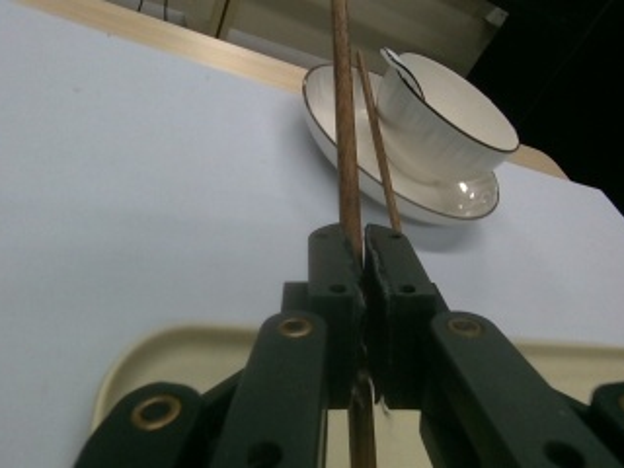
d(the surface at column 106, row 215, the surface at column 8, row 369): 8.2 centimetres
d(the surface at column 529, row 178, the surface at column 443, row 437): 47.5 centimetres
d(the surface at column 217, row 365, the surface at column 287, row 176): 14.8 centimetres
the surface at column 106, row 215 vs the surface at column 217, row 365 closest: The surface at column 217, row 365
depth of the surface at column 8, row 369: 14.6 centimetres
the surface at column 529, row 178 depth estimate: 47.6 centimetres
